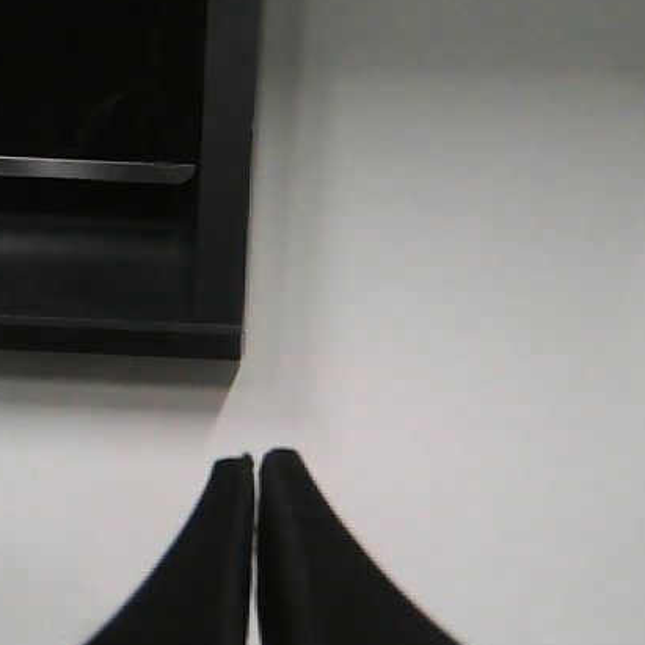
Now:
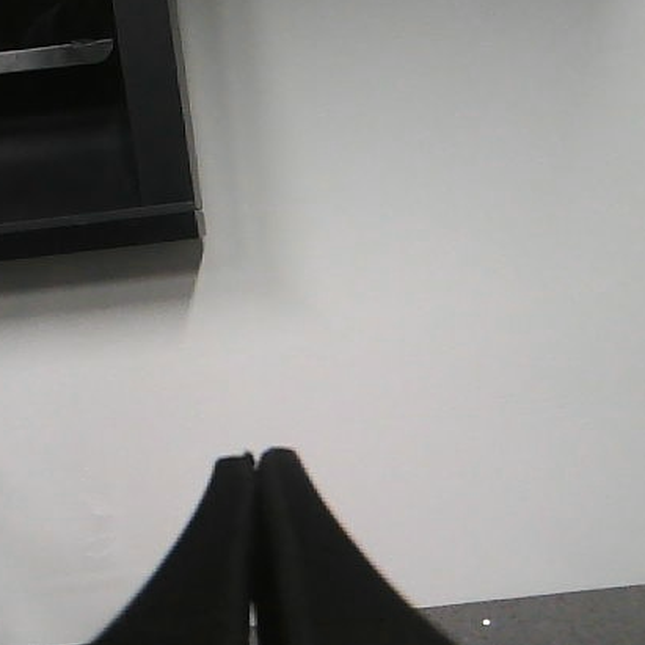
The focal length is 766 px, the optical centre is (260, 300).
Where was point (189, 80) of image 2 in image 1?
[254, 207]
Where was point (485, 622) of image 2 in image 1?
out of view
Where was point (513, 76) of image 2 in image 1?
[566, 252]
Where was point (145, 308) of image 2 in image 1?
[173, 416]
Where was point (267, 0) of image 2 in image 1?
[341, 146]
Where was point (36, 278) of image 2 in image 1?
[74, 369]
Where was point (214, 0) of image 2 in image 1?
[291, 138]
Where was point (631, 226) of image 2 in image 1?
out of view
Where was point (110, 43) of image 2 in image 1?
[192, 168]
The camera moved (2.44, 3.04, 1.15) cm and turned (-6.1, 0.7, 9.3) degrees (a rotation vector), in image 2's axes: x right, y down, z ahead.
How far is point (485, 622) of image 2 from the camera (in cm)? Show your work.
In image 1: out of view, so can't triangulate
Depth by eye ≈ 57.7 cm
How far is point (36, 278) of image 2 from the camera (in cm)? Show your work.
In image 1: (74, 369)
Lens distortion: small
Corrected for the turn = (74, 369) rotated by (6.1, -0.7, -9.3) degrees = (72, 317)
Shift in y = 317 - 278 = 39 px
Pixels from centre = 317 - 300 = 17 px
Depth = (focal length * move down - pixels from centre * move ahead) / shift = (766 * 3.04 - 17 * 1.15) / 39 = (2328.64 - 19.55) / 39 = 2309.09 / 39 = 59.2 cm
